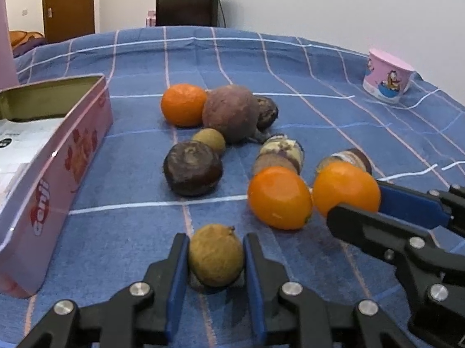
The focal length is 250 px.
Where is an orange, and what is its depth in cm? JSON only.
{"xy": [279, 197], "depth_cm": 13.3}
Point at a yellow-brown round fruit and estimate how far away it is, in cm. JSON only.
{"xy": [215, 248], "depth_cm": 10.3}
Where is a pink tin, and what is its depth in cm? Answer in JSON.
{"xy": [7, 259], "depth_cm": 7.9}
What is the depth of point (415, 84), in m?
0.407
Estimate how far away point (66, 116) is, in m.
0.144
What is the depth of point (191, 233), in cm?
13.9
